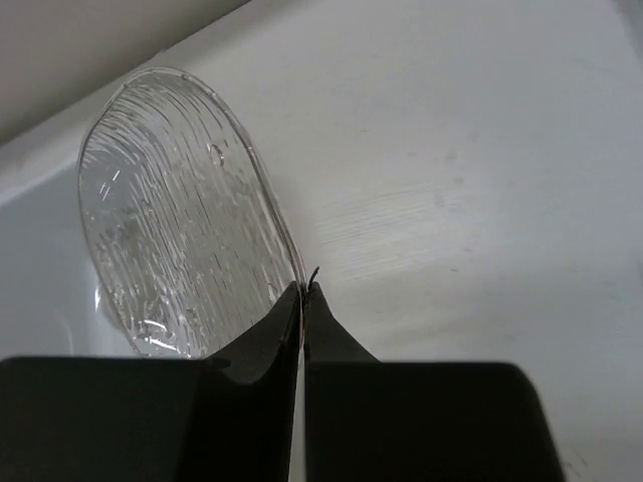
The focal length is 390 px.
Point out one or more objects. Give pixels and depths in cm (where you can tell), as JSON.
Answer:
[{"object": "clear ribbed plate", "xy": [181, 211]}, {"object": "desk", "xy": [482, 151], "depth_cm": 36.5}]

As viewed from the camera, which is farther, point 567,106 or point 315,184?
point 315,184

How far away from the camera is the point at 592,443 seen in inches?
11.88

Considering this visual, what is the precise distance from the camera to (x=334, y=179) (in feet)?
1.388

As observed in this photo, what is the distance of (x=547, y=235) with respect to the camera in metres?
0.334

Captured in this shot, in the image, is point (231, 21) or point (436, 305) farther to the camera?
point (231, 21)

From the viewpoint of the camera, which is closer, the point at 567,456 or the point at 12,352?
the point at 567,456

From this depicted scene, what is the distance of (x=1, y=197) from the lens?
26.63 inches

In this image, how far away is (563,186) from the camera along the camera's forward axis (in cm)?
33.4

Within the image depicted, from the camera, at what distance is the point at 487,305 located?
1.133 ft

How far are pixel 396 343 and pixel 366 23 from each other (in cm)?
34.6

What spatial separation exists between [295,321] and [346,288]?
30.0cm

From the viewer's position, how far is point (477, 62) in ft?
1.240

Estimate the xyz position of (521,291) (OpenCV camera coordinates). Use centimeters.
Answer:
(17.2, 3.8, 33.6)

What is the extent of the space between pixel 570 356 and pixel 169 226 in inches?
12.51

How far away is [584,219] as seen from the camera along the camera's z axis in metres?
0.324

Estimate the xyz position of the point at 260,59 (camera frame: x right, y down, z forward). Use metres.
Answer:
(-0.076, -0.233, 0.486)

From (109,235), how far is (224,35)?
0.406 meters
